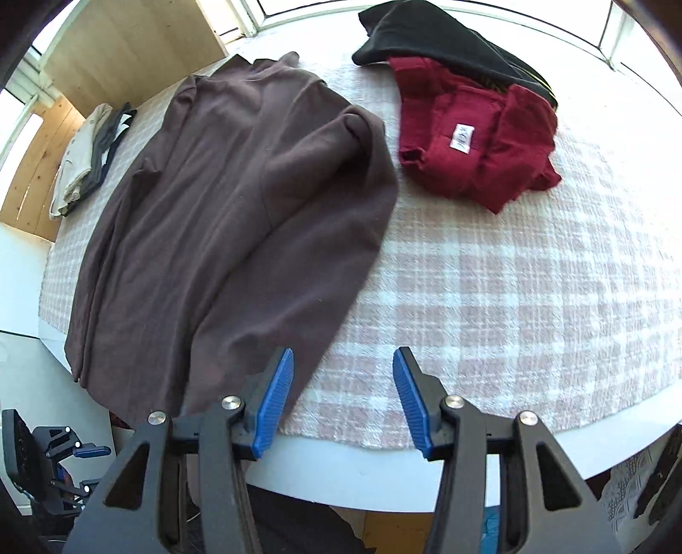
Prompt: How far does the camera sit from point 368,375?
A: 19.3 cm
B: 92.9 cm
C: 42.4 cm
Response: A

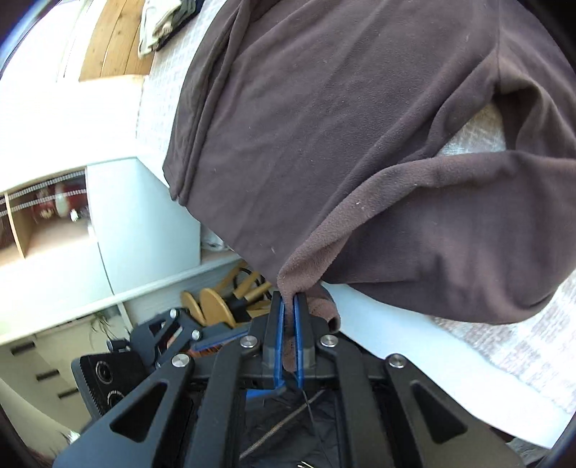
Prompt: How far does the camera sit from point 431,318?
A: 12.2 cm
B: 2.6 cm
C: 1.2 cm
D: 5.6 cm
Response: A

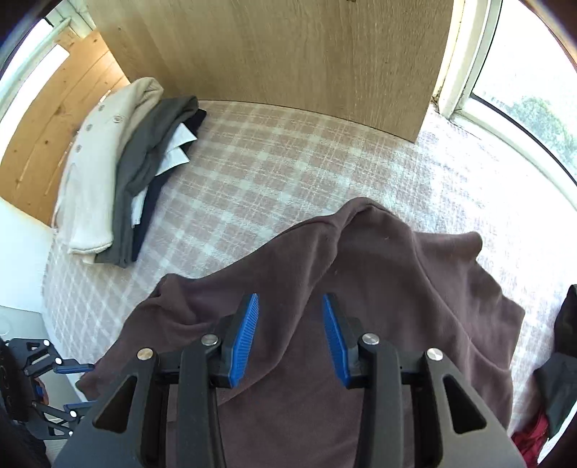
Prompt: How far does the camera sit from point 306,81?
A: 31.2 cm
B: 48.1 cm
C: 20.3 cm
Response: C

